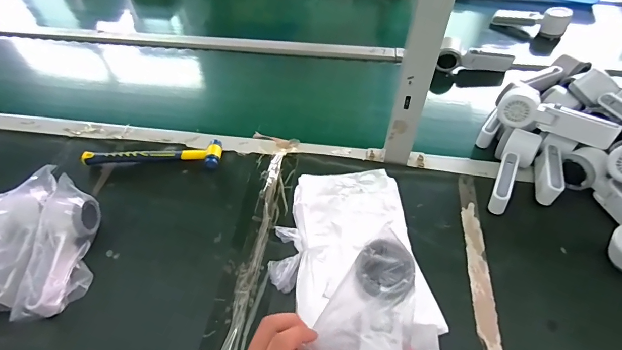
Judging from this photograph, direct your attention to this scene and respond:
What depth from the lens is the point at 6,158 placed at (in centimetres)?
66.9

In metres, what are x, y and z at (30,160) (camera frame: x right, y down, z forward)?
(-0.532, -0.027, 0.663)

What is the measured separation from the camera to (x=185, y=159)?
2.082ft

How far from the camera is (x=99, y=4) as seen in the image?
1.71 m

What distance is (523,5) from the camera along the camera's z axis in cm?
109.0

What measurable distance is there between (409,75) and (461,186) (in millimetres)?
218

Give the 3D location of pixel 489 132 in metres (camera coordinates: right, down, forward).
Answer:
(0.311, -0.074, 0.639)

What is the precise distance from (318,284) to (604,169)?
0.48m

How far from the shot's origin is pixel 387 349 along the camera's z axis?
32.7 centimetres

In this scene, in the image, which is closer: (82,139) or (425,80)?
(425,80)

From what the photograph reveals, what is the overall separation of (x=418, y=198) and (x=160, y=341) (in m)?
0.42

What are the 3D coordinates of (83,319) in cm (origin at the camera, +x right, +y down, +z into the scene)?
(-30.7, 19.5, 47.7)

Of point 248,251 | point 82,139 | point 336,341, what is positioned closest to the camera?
point 336,341

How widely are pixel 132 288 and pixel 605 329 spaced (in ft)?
2.02

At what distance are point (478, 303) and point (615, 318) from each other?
15.6 cm

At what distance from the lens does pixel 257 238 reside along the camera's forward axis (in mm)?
542

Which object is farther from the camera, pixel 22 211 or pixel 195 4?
pixel 195 4

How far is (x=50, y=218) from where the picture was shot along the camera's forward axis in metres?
0.49

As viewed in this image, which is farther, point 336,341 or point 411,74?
point 411,74

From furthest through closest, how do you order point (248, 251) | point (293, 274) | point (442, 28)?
point (248, 251) → point (293, 274) → point (442, 28)

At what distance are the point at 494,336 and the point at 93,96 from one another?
0.99 m

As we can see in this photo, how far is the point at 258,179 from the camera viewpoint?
2.030 feet

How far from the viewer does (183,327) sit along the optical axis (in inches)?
18.38
